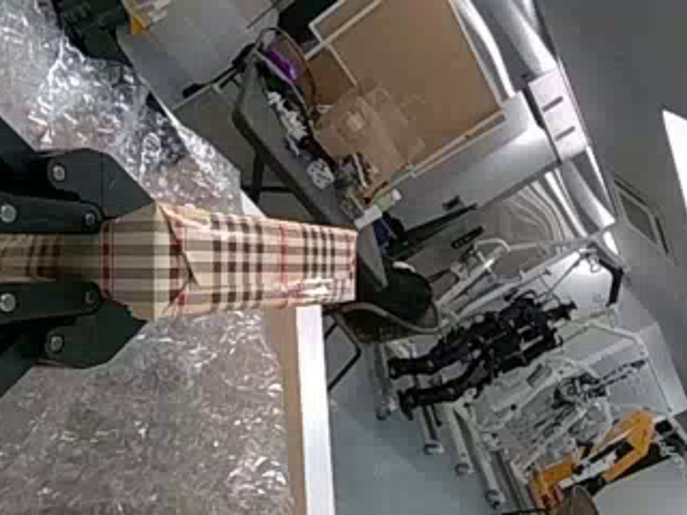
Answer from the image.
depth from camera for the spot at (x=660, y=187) 420.6 centimeters
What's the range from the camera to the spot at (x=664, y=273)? 531.3 centimeters
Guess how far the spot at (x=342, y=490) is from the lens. 222.7 centimeters
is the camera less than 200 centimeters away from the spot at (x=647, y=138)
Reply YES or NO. NO
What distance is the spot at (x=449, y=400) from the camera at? 328.5 centimeters
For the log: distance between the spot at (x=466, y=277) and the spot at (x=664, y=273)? 319.3 centimeters
